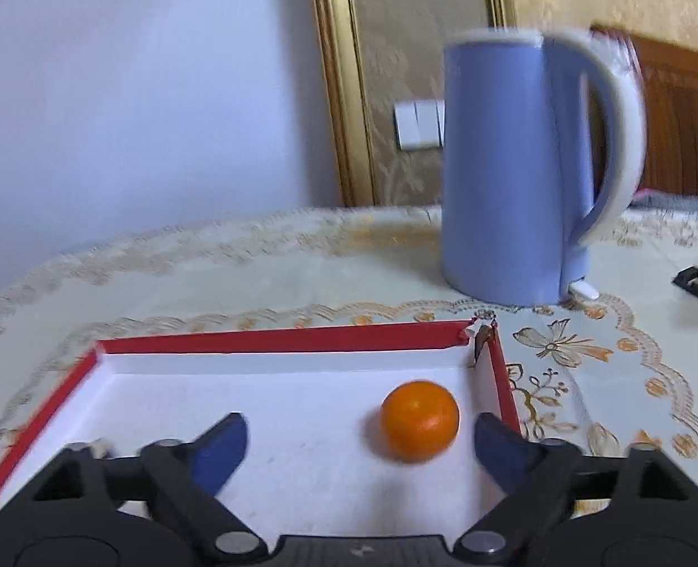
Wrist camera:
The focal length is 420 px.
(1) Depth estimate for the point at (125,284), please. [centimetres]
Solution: 51.2 cm
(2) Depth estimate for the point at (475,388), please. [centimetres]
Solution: 25.3 cm
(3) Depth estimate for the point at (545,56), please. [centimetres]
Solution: 25.6 cm
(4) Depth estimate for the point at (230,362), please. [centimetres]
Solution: 30.1 cm
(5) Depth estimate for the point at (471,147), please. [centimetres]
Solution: 31.7 cm
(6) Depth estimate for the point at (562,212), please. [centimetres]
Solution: 30.2 cm
